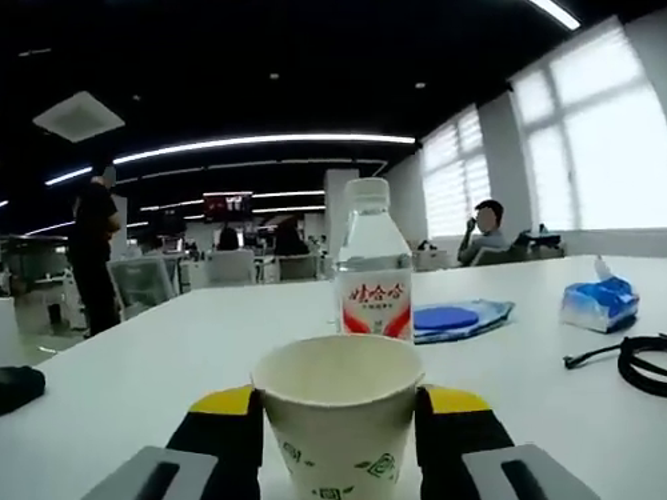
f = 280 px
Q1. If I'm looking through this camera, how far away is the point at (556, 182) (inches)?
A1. 84.5in

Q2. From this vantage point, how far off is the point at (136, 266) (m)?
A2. 1.472m

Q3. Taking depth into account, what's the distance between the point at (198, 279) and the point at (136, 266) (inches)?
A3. 59.1in

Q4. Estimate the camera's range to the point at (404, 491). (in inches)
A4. 4.3in

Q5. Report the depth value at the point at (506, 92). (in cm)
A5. 262.5cm

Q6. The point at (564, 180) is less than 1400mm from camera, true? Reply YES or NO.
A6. NO

